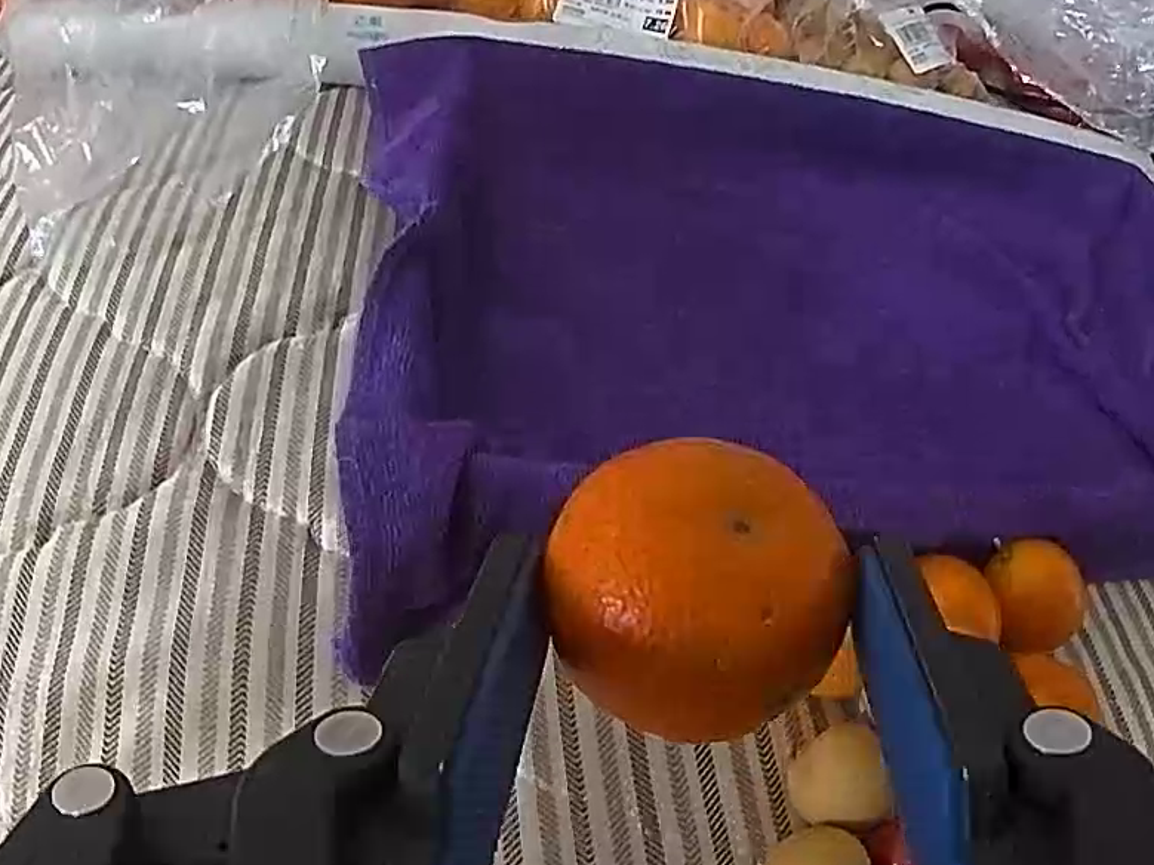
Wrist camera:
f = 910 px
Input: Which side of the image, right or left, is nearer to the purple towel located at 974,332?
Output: right
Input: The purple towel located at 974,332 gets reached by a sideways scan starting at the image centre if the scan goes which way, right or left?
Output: right
